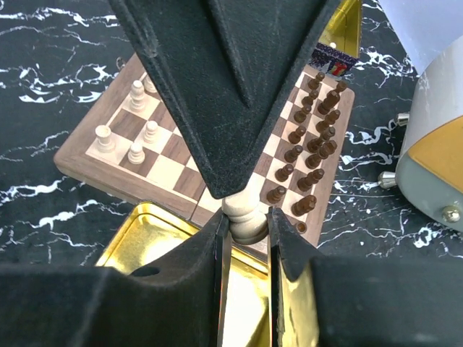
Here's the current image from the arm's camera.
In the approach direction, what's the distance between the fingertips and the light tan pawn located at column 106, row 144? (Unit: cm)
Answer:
14.2 cm
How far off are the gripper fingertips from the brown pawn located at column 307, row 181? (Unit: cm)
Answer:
22.7 cm
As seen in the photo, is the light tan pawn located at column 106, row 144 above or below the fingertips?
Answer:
above
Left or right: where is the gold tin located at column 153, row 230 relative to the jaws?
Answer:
left
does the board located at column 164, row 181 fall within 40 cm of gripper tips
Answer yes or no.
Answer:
yes
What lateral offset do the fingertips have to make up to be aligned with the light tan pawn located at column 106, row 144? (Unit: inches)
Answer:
5.8 in to the left
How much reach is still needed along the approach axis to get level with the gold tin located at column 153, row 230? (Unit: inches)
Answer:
3.3 in
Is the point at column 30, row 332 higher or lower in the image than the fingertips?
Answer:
lower
